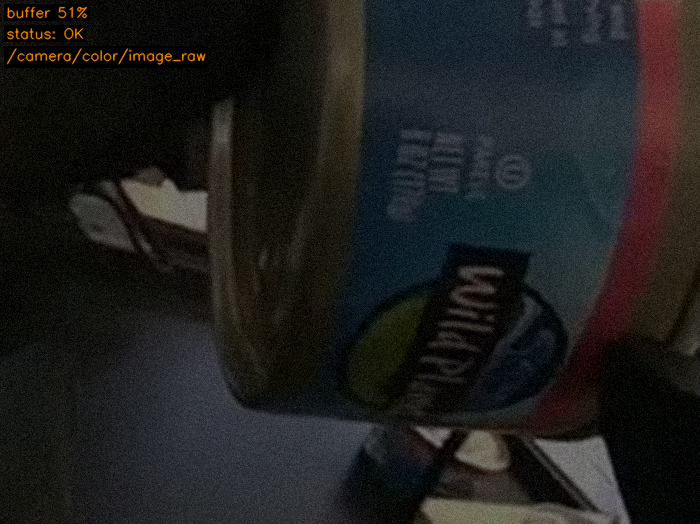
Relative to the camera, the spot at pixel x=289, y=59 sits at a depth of 124 millimetres.
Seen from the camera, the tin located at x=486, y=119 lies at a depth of 99 millimetres.
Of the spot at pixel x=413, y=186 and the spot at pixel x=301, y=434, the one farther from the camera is the spot at pixel x=301, y=434.
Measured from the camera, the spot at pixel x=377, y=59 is 96 millimetres away.
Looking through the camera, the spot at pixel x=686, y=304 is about 107 millimetres away.
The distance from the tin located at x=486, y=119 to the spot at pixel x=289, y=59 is 35 millimetres.
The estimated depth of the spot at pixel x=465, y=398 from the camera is 116 millimetres.
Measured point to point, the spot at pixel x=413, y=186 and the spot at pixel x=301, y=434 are 539 millimetres apart.
